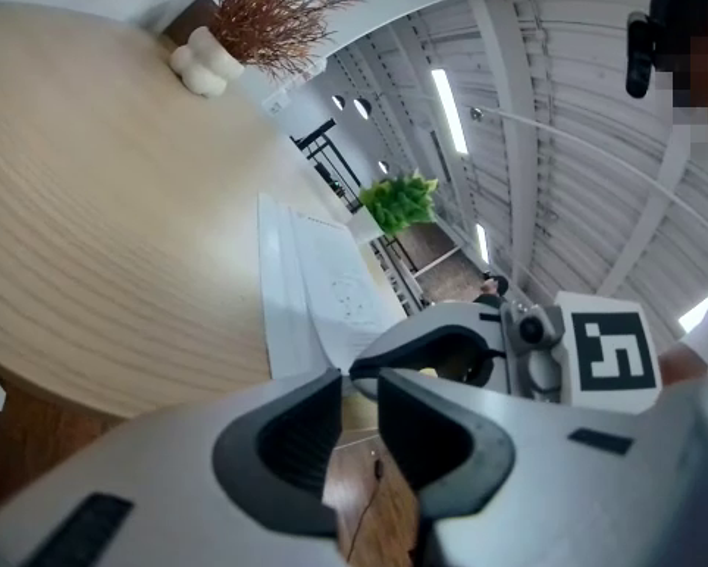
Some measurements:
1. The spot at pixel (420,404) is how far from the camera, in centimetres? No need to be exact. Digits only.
7
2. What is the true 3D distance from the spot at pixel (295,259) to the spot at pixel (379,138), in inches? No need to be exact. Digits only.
210
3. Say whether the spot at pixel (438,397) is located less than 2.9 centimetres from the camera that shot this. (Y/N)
N.
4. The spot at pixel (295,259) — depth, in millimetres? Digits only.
245
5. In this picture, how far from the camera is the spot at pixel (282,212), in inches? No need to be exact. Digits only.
11
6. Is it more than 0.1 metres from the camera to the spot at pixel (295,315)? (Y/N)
Y.
